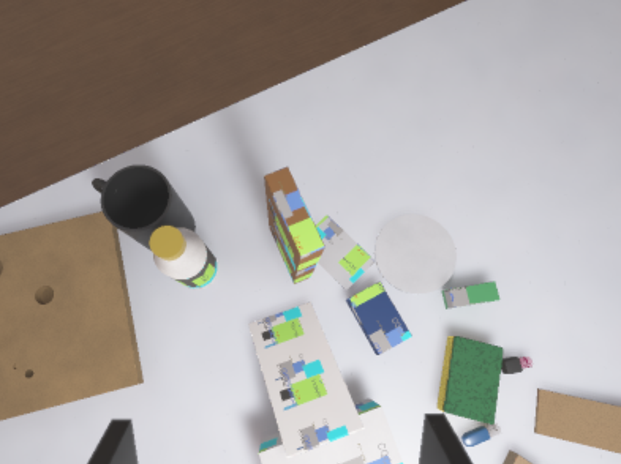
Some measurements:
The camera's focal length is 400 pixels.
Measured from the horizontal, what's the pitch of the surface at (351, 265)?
Approximately 0 degrees
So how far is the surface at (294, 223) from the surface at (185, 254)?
Approximately 11.3cm
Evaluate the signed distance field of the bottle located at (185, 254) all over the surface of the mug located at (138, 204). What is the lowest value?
Approximately 0.7cm
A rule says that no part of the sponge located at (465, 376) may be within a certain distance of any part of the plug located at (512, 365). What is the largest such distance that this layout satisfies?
Approximately 0.8cm
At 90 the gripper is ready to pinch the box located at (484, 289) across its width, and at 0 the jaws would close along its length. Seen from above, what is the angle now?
Approximately 8 degrees
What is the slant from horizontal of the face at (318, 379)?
Approximately 26 degrees
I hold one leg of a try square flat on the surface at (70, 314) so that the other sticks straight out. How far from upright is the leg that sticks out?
Approximately 0 degrees
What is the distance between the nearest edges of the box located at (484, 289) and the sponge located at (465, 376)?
Approximately 3.3cm
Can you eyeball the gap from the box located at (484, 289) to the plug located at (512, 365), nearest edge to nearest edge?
Approximately 6.8cm
